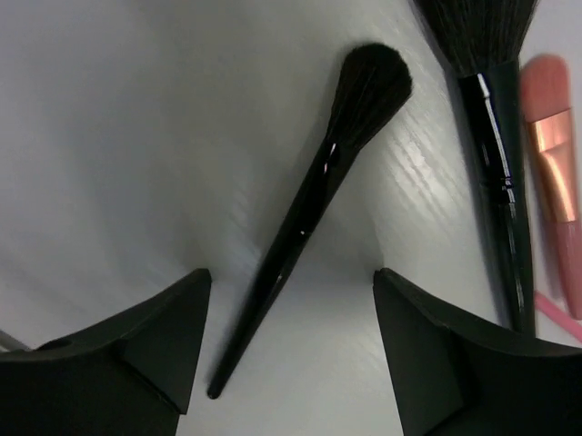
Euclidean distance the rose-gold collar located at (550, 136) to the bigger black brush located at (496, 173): 0.021 meters.
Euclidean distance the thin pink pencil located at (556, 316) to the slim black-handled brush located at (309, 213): 0.121 meters.
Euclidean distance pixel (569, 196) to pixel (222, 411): 0.187 meters.
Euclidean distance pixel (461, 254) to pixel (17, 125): 0.171 meters.
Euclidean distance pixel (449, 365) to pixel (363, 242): 0.069 meters.
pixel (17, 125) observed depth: 0.122 meters.
